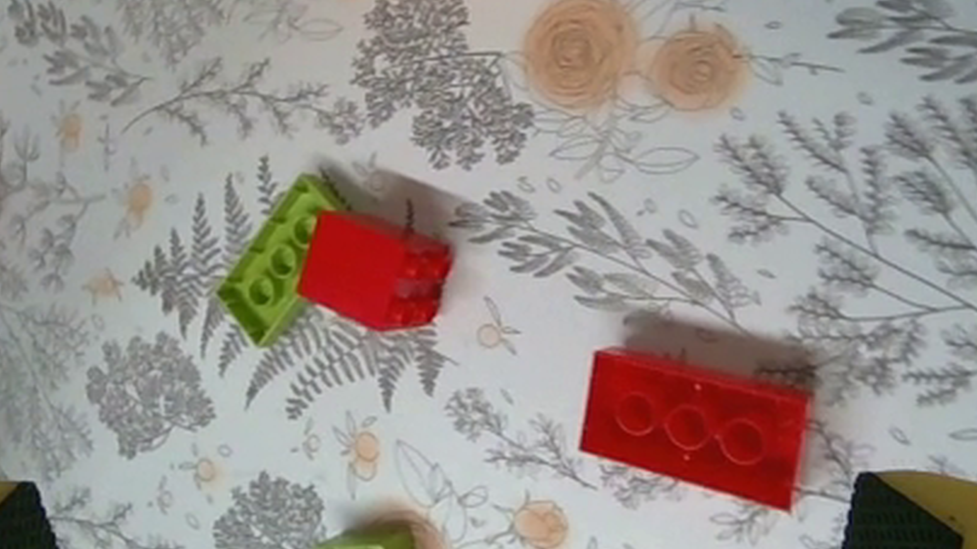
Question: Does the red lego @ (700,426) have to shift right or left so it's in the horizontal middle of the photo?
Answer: left

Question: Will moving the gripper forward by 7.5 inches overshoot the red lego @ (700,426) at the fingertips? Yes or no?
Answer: yes

